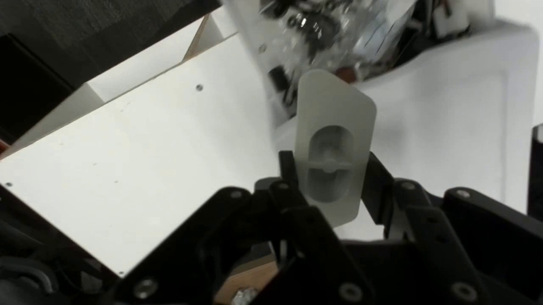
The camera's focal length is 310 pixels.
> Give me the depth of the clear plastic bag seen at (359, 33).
22.2 centimetres
